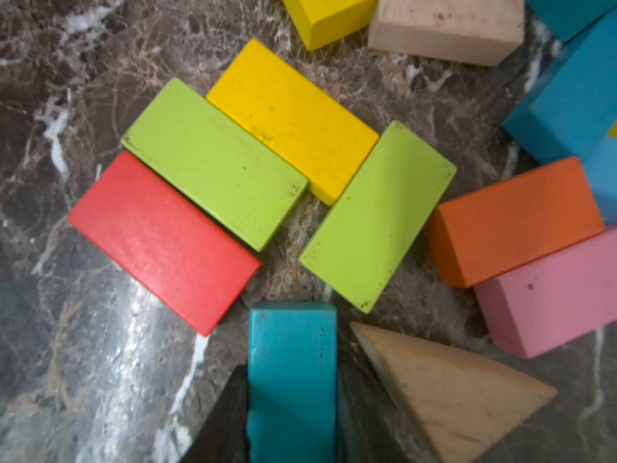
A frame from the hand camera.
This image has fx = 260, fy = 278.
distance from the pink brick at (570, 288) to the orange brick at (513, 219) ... 3.1 centimeters.
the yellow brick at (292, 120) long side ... 5.9 centimeters.
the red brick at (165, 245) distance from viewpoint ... 8.7 centimeters.
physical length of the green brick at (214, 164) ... 6.0 centimeters.
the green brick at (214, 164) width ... 3.0 centimeters.
